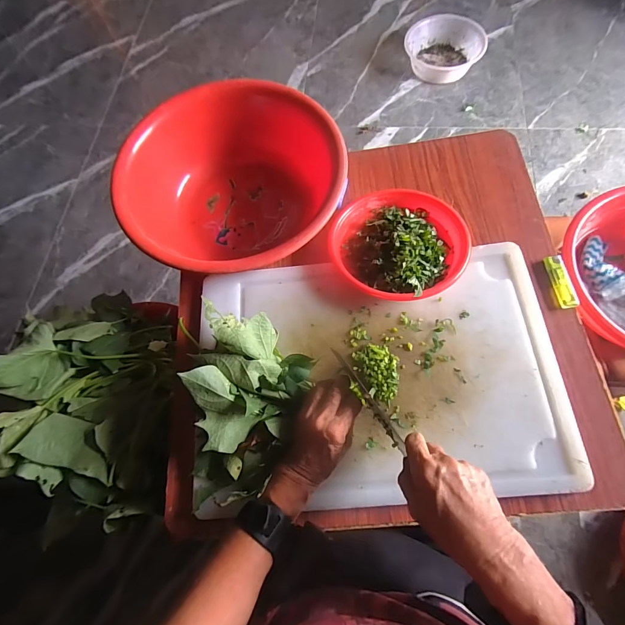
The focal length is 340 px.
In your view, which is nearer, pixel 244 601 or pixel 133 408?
pixel 244 601

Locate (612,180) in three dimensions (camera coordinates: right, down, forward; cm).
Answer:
(94.3, -41.4, 105.5)

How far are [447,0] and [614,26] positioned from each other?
0.623 m

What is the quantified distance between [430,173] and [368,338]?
0.313 metres

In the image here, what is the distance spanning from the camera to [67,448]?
1.535ft

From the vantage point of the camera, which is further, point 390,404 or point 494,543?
point 390,404

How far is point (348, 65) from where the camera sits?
1292 mm

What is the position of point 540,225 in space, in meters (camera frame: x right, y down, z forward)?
(0.349, -0.133, 0.514)

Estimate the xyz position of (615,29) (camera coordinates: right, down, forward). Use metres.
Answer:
(1.133, -1.055, 1.258)

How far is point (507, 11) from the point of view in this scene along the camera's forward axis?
132.6cm

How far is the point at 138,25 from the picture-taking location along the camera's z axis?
55.73 inches

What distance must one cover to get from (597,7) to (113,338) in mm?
2045

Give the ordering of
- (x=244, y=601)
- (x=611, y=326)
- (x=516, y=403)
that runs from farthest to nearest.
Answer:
(x=611, y=326) > (x=516, y=403) > (x=244, y=601)

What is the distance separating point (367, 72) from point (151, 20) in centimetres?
93.4

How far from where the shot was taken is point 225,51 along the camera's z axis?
1.359 m

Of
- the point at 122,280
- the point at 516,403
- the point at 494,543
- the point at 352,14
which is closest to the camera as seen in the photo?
the point at 494,543

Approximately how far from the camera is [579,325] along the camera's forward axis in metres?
0.461

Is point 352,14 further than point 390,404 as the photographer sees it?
Yes

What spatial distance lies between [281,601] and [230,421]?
18.3 cm

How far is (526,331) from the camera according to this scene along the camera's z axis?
1.497 feet

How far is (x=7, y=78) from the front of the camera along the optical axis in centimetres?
128.9

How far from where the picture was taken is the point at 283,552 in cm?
35.3

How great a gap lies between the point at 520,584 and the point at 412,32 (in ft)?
5.129
